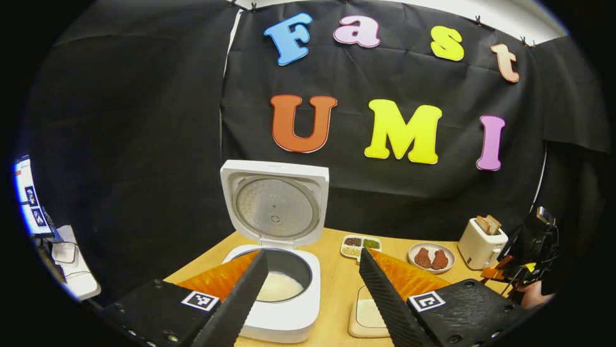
Question: distance from camera to the spot at pixel (x=472, y=198)? Measure in centimetres. Leave out the unit.
Answer: 69

Question: How far into the scene is the spot at pixel (x=477, y=83), counting from the camera? Measure in centimetres. Leave out the unit.
Answer: 58

Question: So how far away from us is the spot at pixel (x=167, y=227) in this picture? Measure in centimetres. Leave out the unit.
Answer: 71

